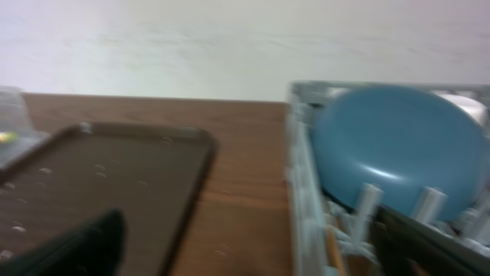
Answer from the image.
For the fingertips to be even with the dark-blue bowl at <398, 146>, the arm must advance 6.1 inches.
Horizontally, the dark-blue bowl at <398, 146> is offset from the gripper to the right.
